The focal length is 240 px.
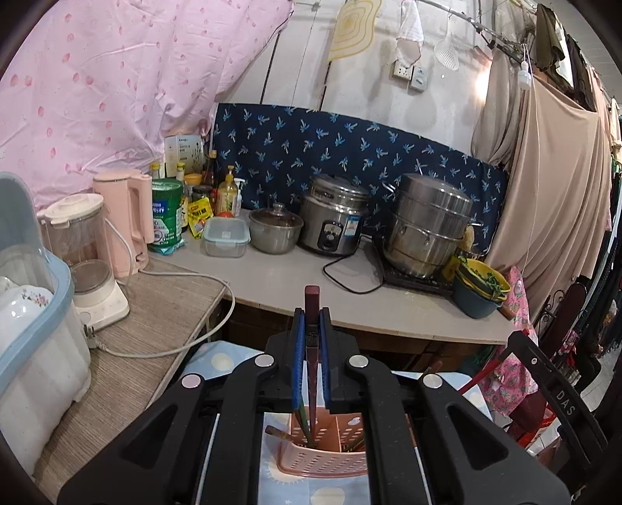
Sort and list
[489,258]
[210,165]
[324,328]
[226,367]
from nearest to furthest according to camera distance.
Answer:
[324,328]
[226,367]
[210,165]
[489,258]

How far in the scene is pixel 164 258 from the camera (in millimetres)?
609

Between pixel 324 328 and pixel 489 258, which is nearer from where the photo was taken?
pixel 324 328

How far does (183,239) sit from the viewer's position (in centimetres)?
74.9

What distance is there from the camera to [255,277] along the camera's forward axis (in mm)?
653

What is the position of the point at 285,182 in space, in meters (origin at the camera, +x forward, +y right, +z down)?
(1.056, -0.118, -0.317)

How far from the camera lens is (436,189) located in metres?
0.634

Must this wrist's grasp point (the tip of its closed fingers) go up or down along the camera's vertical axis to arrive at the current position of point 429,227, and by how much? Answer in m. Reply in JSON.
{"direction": "up", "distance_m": 0.112}

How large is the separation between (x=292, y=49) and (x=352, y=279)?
1.092 meters

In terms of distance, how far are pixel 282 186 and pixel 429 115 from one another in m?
0.818

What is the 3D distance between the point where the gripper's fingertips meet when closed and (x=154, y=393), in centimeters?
32.2

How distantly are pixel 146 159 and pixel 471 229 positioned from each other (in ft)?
4.040

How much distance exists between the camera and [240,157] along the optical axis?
3.353 feet

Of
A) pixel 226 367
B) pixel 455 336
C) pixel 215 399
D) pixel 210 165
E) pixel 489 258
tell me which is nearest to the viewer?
pixel 215 399

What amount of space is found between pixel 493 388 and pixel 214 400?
3.816 feet

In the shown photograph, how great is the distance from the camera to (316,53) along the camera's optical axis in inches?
33.38

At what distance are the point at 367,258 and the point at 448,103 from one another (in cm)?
91.3

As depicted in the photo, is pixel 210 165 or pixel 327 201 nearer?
pixel 327 201

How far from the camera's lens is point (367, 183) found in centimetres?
100.2

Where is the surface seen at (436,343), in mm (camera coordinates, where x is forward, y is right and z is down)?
(759, 465, 344)

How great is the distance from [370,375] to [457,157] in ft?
3.793

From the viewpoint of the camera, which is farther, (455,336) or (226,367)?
(455,336)

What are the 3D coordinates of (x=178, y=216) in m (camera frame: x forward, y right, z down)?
(0.628, -0.396, -0.105)

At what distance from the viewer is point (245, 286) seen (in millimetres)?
605

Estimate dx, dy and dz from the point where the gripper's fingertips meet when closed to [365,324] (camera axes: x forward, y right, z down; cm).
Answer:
(43.9, 13.4, 14.7)

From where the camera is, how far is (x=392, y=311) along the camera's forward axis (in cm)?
64.1

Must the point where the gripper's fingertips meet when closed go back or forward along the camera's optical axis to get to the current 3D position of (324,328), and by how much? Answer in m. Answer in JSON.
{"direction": "back", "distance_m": 0.027}
